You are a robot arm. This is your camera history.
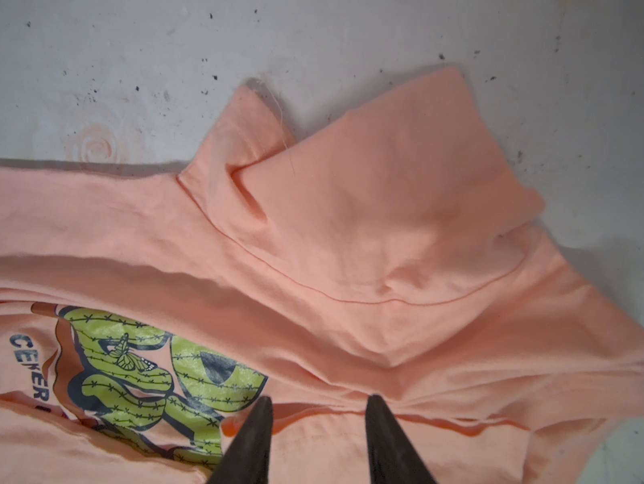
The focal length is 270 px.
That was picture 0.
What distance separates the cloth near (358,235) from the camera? I'd say 161 millimeters.
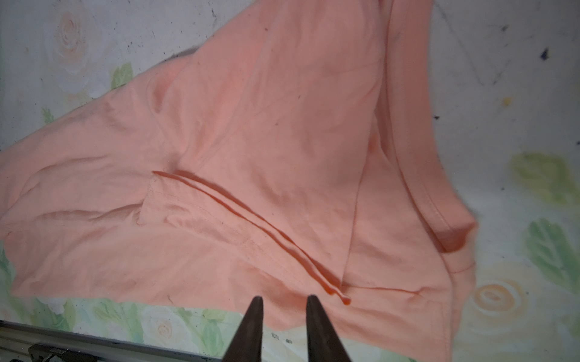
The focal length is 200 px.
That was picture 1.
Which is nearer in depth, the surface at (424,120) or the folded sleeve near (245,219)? The surface at (424,120), by the look of it.
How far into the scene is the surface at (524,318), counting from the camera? About 142 millimeters from the camera.
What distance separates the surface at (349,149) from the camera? Depth: 150 millimeters.
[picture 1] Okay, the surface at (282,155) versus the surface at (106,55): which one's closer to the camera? Going with the surface at (282,155).
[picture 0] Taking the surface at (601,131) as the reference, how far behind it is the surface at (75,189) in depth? Around 46 millimeters, I think.
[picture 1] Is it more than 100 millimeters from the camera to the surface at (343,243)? Yes
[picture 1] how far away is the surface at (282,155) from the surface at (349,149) Estimated: 51 millimeters.
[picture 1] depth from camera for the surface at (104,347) Roughly 325 millimeters from the viewpoint.
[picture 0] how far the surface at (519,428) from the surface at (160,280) About 250 millimeters, straight-line.
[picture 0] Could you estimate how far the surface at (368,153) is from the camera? The camera is 154 millimeters from the surface at (368,153).
